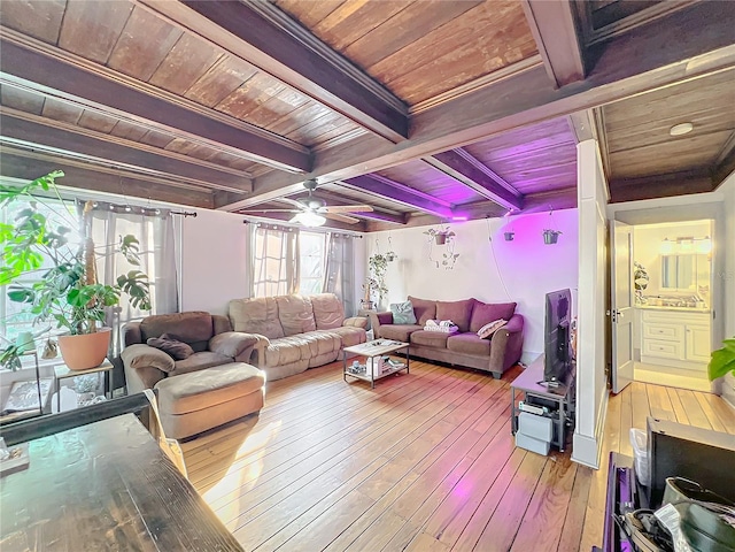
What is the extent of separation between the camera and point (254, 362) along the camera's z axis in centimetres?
372

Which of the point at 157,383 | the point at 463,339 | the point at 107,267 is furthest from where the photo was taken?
the point at 463,339

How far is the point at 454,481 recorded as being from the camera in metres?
2.06

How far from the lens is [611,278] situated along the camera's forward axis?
3.40 m

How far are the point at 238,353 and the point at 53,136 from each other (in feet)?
7.91

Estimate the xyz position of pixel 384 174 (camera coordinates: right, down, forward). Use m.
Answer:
(0.19, -1.14, 3.41)

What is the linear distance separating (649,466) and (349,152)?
7.96 feet

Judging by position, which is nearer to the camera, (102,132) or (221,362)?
(102,132)

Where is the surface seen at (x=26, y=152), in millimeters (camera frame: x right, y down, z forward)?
(-2878, -1044, 2564)

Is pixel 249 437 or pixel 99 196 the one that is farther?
pixel 99 196

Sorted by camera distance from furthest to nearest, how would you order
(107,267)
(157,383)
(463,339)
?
(463,339) > (107,267) > (157,383)

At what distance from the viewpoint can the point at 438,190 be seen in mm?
4113

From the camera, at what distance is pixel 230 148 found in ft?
7.17

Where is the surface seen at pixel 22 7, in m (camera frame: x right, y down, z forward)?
(-1.36, -1.05, 1.19)

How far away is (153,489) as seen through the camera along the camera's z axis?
2.61ft

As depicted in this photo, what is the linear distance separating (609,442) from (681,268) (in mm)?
3879

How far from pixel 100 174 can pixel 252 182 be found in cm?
148

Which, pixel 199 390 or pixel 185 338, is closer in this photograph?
pixel 199 390

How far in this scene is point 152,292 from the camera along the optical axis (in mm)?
3688

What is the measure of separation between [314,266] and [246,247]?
1.36 m

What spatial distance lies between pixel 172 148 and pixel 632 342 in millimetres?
5726

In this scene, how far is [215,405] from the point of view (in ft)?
8.66

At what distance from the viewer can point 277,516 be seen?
176 cm
